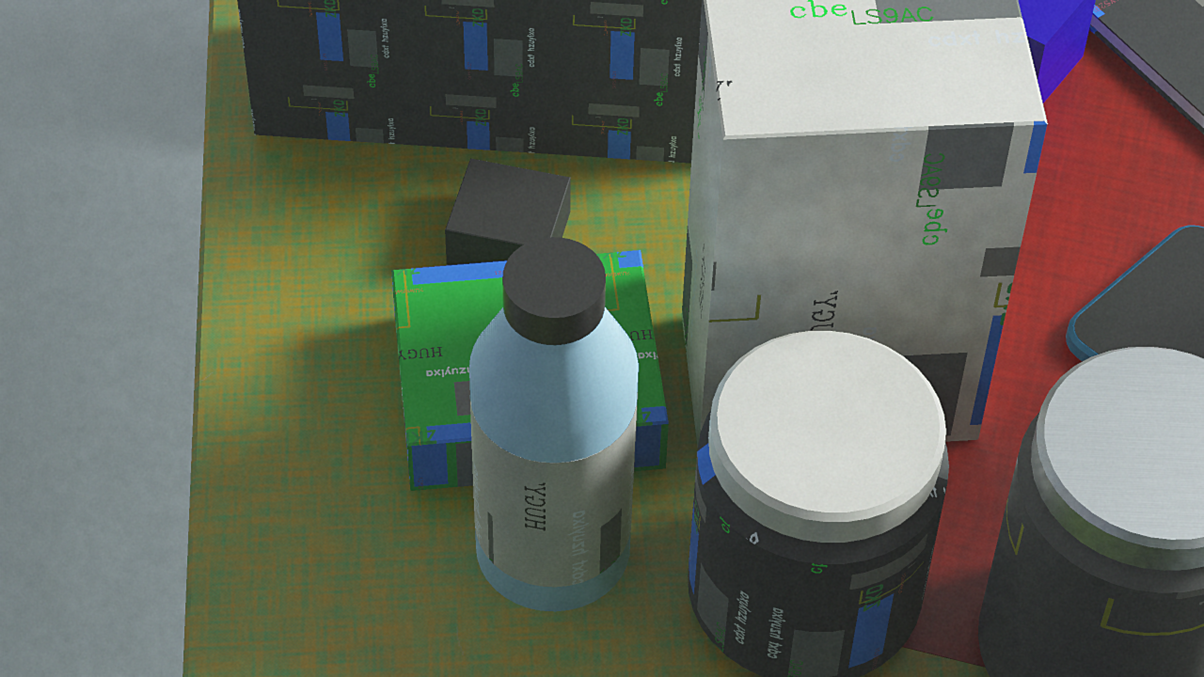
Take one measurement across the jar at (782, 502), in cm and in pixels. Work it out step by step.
Actual size ≈ 7.4 cm
Edge pixels: (694, 496), (940, 514)
Size in pixels = sqrt((940 - 694)^2 + (514 - 496)^2) = 247 px
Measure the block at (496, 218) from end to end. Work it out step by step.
Actual size ≈ 4.0 cm
Edge pixels: (452, 210), (563, 231)
Size in pixels = sqrt((563 - 452)^2 + (231 - 210)^2) = 113 px
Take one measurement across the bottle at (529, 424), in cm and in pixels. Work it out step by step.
Actual size ≈ 5.0 cm
Edge pixels: (471, 424), (635, 424)
Size in pixels = 635 - 471 = 164 px
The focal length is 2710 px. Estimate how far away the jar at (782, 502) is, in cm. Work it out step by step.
Depth = focal length * actual size / size in pixels = 2710 * 7.4 / 247 = 81.2 cm
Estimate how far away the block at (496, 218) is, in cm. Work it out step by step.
Depth = focal length * actual size / size in pixels = 2710 * 4.0 / 113 = 95.9 cm
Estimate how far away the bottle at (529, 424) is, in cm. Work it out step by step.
Depth = focal length * actual size / size in pixels = 2710 * 5.0 / 164 = 82.6 cm
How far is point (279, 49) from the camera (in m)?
0.968
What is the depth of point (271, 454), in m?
0.919
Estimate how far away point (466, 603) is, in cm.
88.4
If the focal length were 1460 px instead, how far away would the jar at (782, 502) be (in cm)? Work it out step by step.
Depth = focal length * actual size / size in pixels = 1460 * 7.4 / 247 = 43.7 cm
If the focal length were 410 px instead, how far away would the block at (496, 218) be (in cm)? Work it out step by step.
Depth = focal length * actual size / size in pixels = 410 * 4.0 / 113 = 14.5 cm
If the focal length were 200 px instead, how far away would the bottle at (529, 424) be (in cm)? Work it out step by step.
Depth = focal length * actual size / size in pixels = 200 * 5.0 / 164 = 6.1 cm
